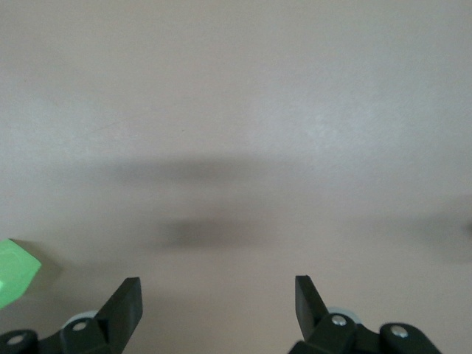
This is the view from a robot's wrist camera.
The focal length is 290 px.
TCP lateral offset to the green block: left 27.1 centimeters
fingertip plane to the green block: 19.9 centimeters
